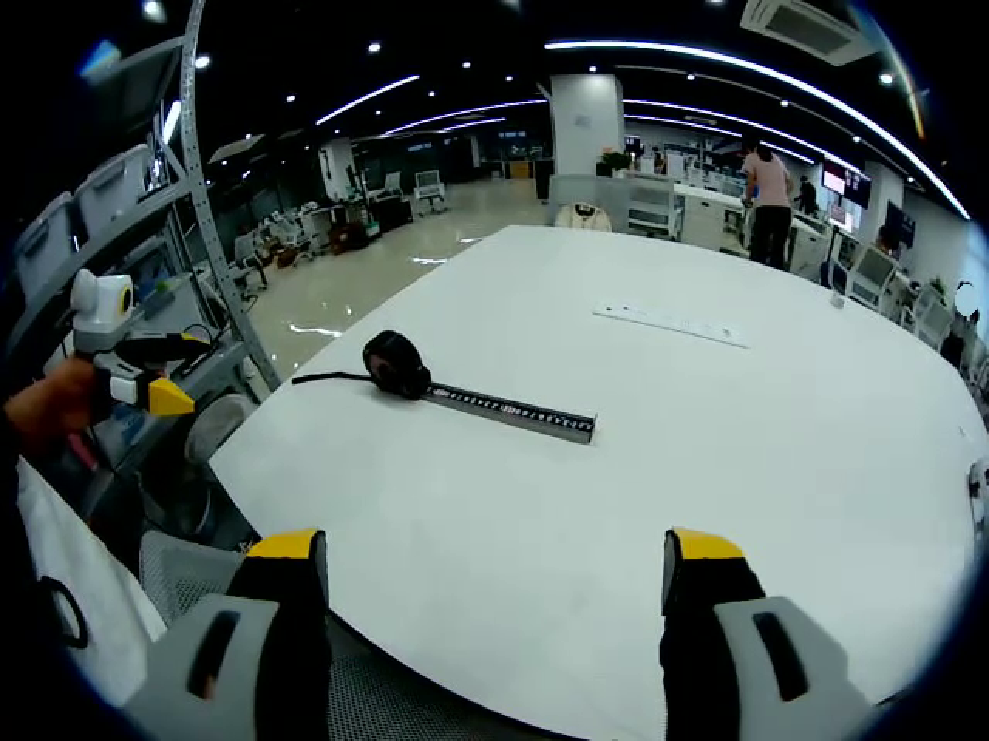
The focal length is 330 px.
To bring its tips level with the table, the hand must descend 0.159 meters.
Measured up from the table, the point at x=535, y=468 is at 0.000 meters.
